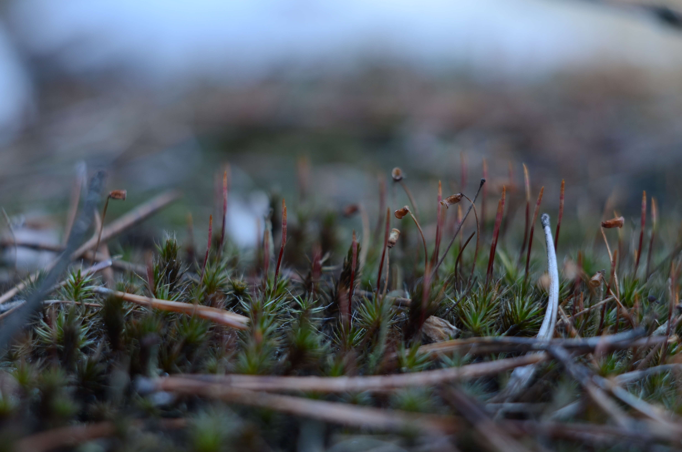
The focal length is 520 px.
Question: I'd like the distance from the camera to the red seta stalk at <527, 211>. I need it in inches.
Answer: 3.5 in

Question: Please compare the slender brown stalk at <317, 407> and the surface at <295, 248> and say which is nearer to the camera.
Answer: the slender brown stalk at <317, 407>

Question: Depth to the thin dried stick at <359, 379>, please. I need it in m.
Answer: 0.066 m

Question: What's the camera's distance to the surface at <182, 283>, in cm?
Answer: 8.6 cm

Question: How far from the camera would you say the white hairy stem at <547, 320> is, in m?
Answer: 0.076 m

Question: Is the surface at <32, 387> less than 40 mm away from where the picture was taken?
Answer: no

